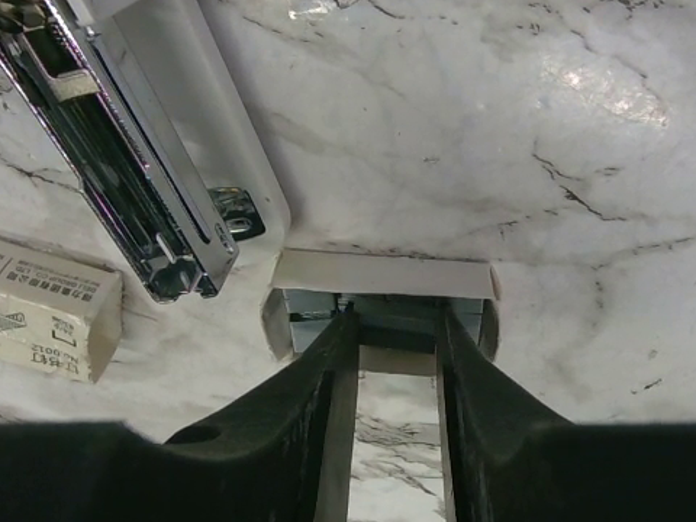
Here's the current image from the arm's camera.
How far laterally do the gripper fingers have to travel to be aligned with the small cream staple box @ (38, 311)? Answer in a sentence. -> The TCP must translate sideways to align with the small cream staple box @ (38, 311), by 9.2 cm left.
